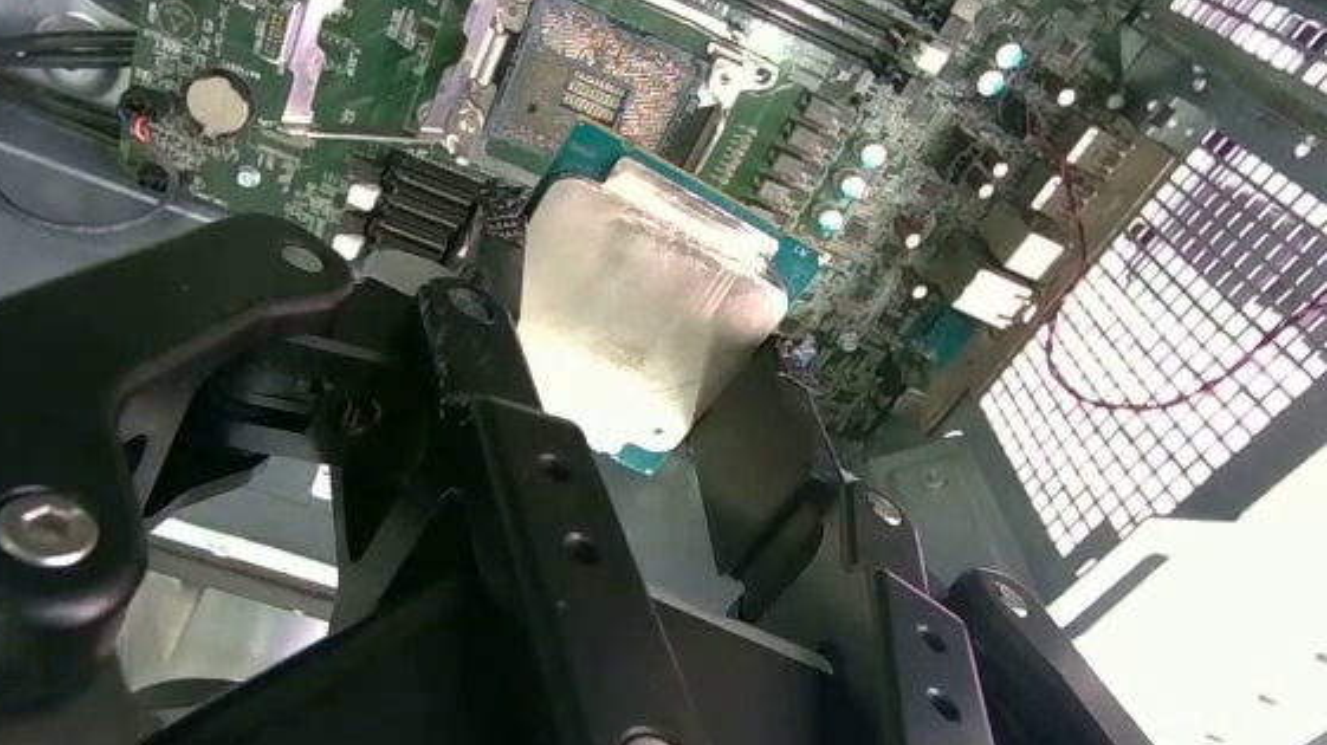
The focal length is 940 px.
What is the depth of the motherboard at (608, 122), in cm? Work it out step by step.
Physical size ≈ 32.0 cm
Endpoints: (143, 122), (1129, 122)
Apparent size = 1129 - 143 = 986 px
Distance = focal length * physical size / apparent size = 940 * 32.0 / 986 = 30.5 cm
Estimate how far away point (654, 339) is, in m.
0.145
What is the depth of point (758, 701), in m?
0.082
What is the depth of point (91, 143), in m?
0.333
